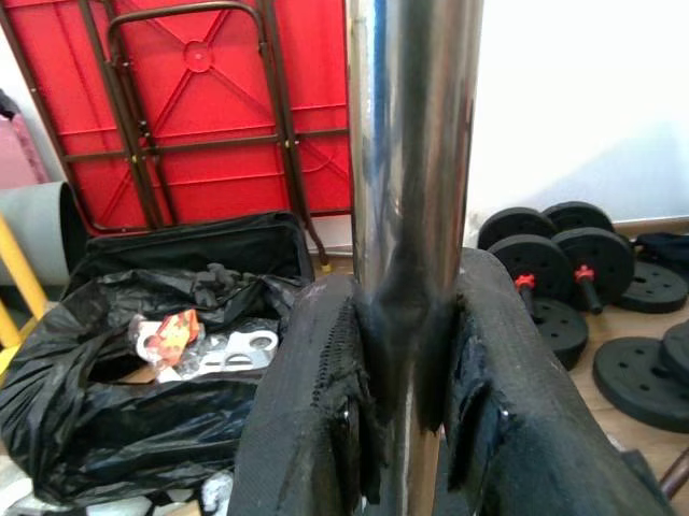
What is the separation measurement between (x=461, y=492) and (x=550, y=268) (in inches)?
38.73

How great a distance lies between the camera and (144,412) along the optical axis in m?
0.665

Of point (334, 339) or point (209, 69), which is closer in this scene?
point (334, 339)

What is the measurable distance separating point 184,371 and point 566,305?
0.783 m

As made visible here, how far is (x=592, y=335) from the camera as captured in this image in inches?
37.12

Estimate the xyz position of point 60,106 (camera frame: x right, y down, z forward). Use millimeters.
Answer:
(-702, -363, 1083)

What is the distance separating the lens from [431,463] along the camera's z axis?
0.090m

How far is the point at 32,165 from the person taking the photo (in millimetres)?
1159

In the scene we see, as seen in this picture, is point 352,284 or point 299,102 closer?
point 352,284

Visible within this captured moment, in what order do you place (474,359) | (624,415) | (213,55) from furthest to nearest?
(213,55) → (624,415) → (474,359)

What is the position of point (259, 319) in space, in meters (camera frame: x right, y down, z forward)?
(-0.167, 0.131, 0.868)

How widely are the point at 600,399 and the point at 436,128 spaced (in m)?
0.929

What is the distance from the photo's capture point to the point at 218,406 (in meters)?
0.676

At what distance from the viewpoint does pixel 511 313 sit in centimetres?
7.3

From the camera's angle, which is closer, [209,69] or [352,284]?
[352,284]

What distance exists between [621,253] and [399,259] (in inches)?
41.40

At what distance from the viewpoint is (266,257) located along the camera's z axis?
3.107 ft

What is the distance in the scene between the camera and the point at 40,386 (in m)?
0.666

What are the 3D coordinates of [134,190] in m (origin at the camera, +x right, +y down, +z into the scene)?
(-0.565, -0.168, 1.175)

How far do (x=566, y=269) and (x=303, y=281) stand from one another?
1.896 feet

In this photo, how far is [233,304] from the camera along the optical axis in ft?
2.784

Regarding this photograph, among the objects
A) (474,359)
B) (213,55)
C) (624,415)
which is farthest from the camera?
(213,55)

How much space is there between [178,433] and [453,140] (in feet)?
2.386
